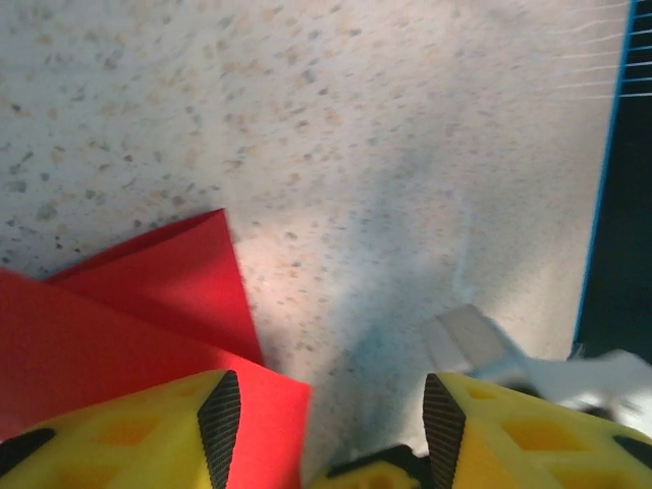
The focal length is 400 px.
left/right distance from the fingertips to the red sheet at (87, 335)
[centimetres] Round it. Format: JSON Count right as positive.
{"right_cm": -6}
